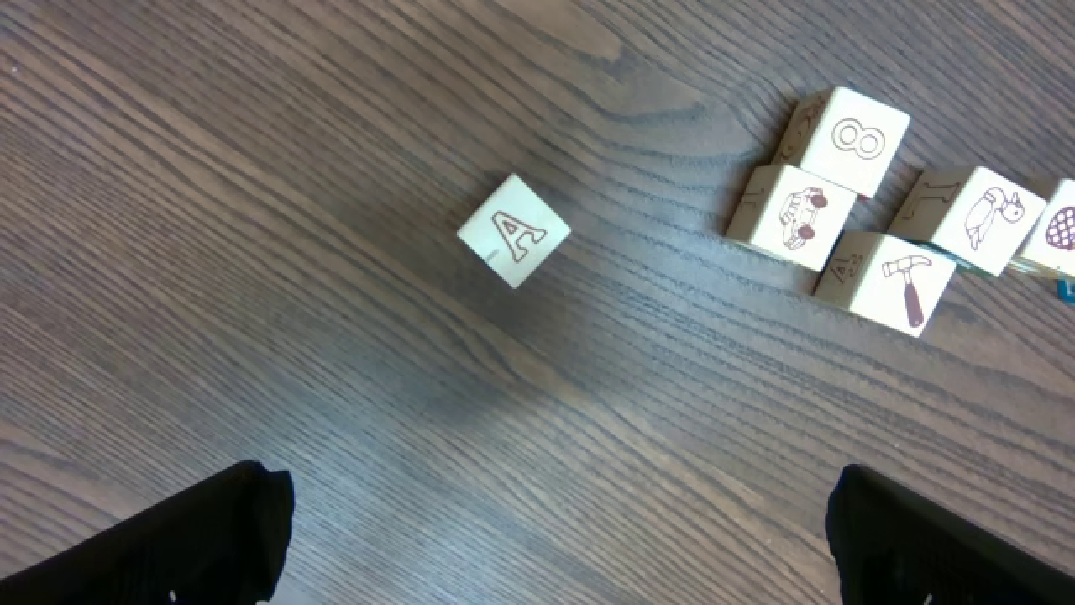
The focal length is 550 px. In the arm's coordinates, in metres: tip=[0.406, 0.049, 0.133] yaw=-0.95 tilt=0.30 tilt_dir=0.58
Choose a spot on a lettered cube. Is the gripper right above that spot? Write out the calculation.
Lettered cube: pixel (1047, 252)
Going straight down, the gripper lands at: (533, 333)
Gap right in the image ≈ 0.185 m
Gap up in the image ≈ 0.039 m
Image right, in the arm's axes = (cos(yaw), sin(yaw)) = (cos(-0.95), sin(-0.95)) = (0.582, -0.813)
Image up, in the arm's axes = (-sin(yaw), cos(yaw)) = (0.813, 0.582)
Move = gap right × image right + gap up × image up = 0.185 × (0.582, -0.813) + 0.039 × (0.813, 0.582) = (0.139, -0.128) m
Goal = tip + move = (0.406, 0.049) + (0.139, -0.128) = (0.545, -0.079) m
Length of the move = √(0.139² + (-0.128)²) = 0.189 m
Lined up (within 0.02 m)? 0.189 ≥ 0.02, so no
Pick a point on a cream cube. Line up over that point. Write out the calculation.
Cream cube: pixel (793, 210)
Going straight down, the gripper lands at: (533, 333)
Gap right in the image ≈ 0.092 m
Gap up in the image ≈ 0.052 m
Image right, in the arm's axes = (cos(yaw), sin(yaw)) = (cos(-0.95), sin(-0.95)) = (0.582, -0.813)
Image up, in the arm's axes = (-sin(yaw), cos(yaw)) = (0.813, 0.582)
Move = gap right × image right + gap up × image up = 0.092 × (0.582, -0.813) + 0.052 × (0.813, 0.582) = (0.096, -0.045) m
Goal = tip + move = (0.406, 0.049) + (0.096, -0.045) = (0.502, 0.004) m
Length of the move = √(0.096² + (-0.045)²) = 0.106 m
Lined up before the move (within 0.02 m)? 0.106 ≥ 0.02, so no
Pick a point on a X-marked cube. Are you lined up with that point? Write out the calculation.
X-marked cube: pixel (513, 232)
Going straight down, the gripper lands at: (533, 333)
Gap right in the image ≈ -0.008 m
Gap up in the image ≈ 0.044 m
Image right, in the arm's axes = (cos(yaw), sin(yaw)) = (cos(-0.95), sin(-0.95)) = (0.582, -0.813)
Image up, in the arm's axes = (-sin(yaw), cos(yaw)) = (0.813, 0.582)
Move = gap right × image right + gap up × image up = -0.008 × (0.582, -0.813) + 0.044 × (0.813, 0.582) = (0.031, 0.032) m
Goal = tip + move = (0.406, 0.049) + (0.031, 0.032) = (0.437, 0.081) m
Length of the move = √(0.031² + 0.032²) = 0.045 m
Lined up (within 0.02 m)? 0.045 ≥ 0.02, so no
